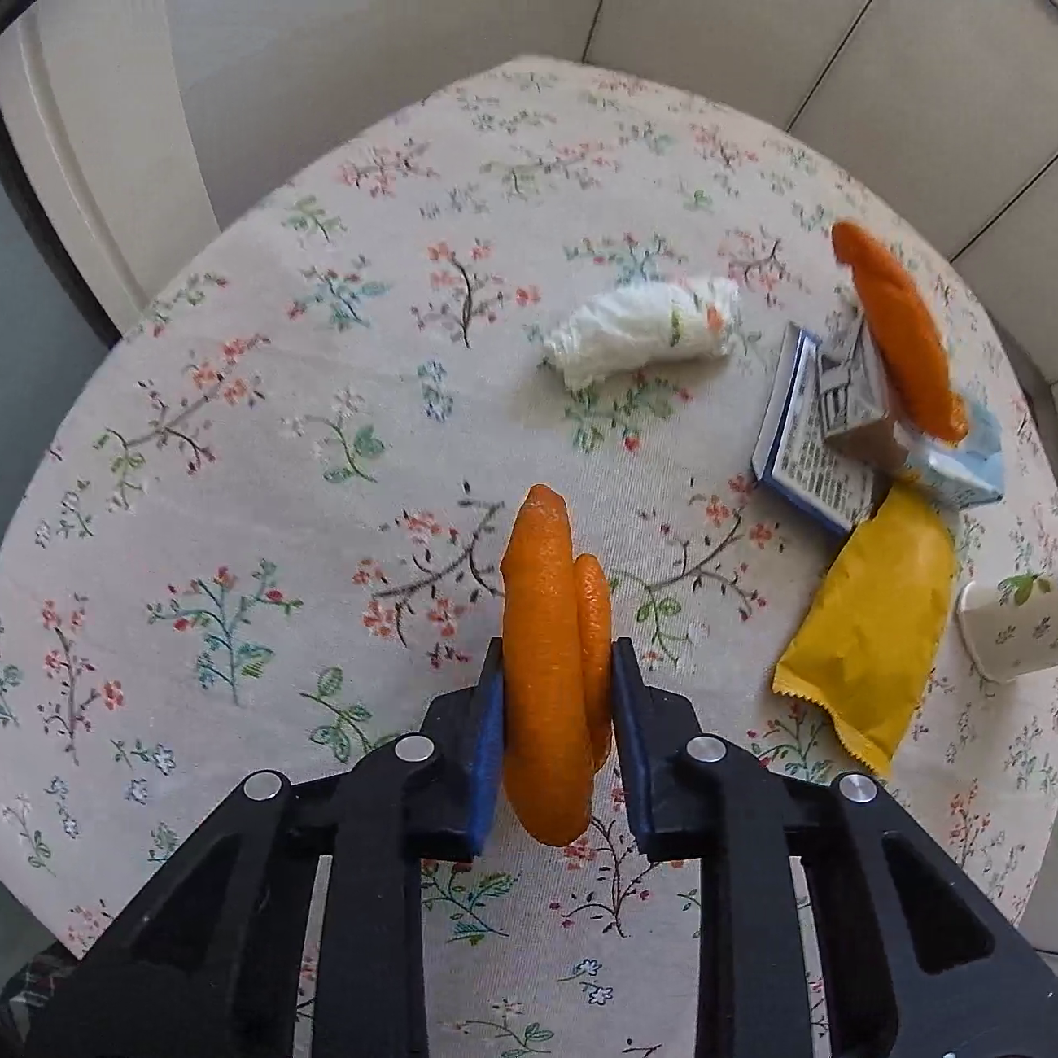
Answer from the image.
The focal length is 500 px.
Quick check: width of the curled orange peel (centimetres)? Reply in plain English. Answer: Probably around 1.6 cm.
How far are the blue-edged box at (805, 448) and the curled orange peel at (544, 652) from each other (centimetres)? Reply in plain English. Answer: 13.5 cm
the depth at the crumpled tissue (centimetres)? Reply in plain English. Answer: Looks like 16.2 cm.
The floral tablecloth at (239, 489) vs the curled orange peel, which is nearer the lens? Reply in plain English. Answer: Closer: the curled orange peel
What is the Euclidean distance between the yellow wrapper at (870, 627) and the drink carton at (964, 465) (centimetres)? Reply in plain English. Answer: About 10.4 cm apart.
